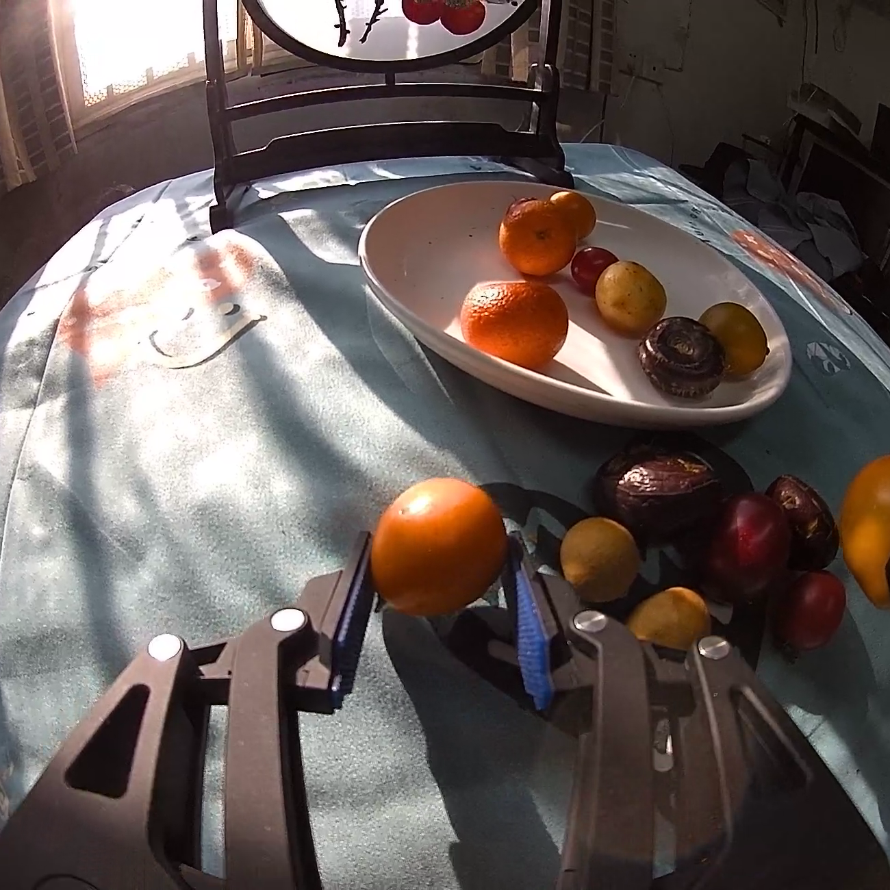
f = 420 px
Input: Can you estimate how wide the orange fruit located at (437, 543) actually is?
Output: 3.6 centimetres
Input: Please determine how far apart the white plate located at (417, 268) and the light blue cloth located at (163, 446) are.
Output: 16.7 centimetres
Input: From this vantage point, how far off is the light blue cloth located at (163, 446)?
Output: 15.3 centimetres
